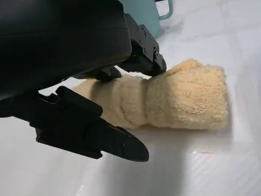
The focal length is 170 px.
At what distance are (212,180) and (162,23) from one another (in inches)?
12.24

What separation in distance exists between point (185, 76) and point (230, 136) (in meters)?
0.07

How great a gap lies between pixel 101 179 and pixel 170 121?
0.10m

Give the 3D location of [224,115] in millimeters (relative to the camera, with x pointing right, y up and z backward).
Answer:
(77, -15, -134)

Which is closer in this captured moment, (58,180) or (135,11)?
(58,180)

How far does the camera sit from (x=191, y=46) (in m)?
0.26

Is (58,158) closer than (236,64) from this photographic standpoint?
No

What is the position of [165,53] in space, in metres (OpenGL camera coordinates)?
(0.058, 0.076, -0.280)

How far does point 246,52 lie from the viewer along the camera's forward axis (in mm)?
209

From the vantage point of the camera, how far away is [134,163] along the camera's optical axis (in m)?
0.18

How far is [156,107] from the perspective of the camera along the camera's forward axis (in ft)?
0.49

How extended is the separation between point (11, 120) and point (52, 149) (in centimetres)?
18.2

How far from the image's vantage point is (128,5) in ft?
0.77

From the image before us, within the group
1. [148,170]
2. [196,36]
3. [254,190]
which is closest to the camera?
[254,190]

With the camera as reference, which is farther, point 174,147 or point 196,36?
point 196,36

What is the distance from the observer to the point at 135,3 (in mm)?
242

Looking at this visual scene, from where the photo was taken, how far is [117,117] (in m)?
0.16

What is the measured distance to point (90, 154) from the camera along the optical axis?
94 mm

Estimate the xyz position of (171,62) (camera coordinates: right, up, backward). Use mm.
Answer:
(64, 54, -257)

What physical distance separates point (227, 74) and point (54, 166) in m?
0.25

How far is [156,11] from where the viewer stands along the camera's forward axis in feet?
0.95

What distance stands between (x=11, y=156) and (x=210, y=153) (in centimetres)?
30.9

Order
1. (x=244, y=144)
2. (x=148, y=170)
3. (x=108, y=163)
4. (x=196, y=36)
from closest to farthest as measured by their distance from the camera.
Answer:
(x=244, y=144) → (x=148, y=170) → (x=108, y=163) → (x=196, y=36)
